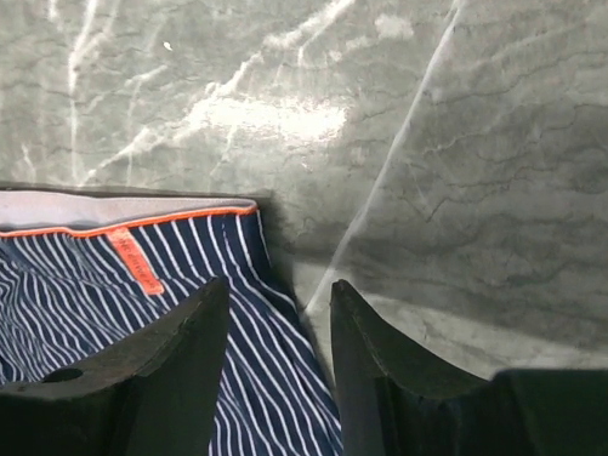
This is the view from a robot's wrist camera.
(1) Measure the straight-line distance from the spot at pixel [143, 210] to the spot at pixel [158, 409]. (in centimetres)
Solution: approx. 10.6 centimetres
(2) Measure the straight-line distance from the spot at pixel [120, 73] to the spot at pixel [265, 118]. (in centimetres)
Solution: approx. 5.1 centimetres
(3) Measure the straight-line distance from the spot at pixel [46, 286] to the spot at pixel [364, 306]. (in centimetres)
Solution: approx. 17.5 centimetres
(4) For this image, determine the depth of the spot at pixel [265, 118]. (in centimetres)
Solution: approx. 13.6 centimetres
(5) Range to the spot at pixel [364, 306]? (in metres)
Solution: approx. 0.116 metres
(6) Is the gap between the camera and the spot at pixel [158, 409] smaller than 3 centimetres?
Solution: nope
